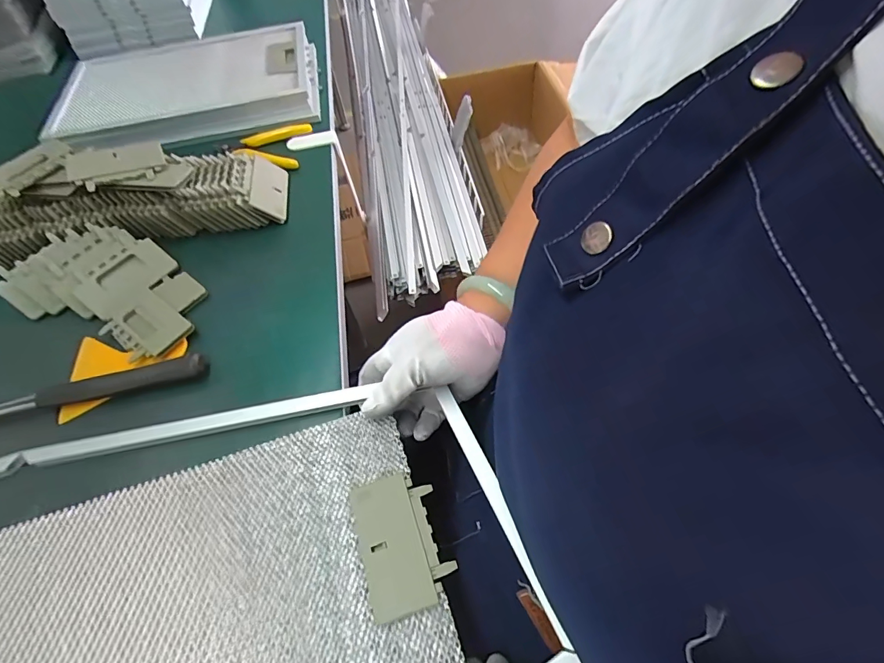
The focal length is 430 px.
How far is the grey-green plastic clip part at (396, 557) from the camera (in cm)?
29.4
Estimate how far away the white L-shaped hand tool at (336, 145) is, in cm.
60.6
